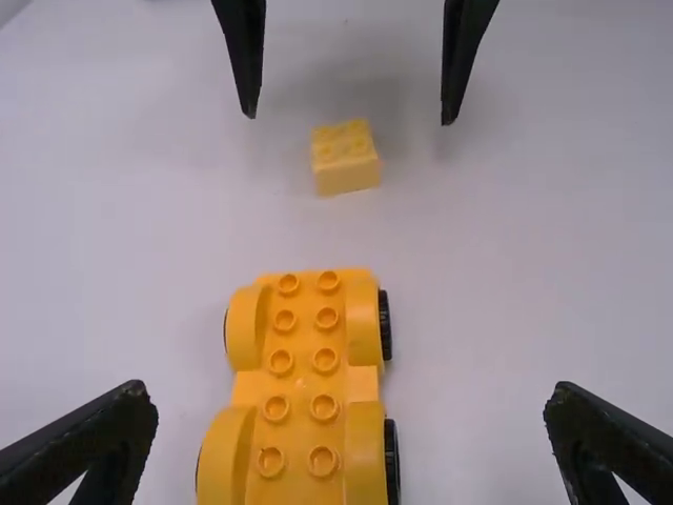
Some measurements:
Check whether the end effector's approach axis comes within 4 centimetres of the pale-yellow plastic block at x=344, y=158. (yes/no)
yes
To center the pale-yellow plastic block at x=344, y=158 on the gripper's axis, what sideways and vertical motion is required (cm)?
left: 0.1 centimetres and up: 2.6 centimetres
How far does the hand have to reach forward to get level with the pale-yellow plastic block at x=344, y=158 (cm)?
13.5 centimetres
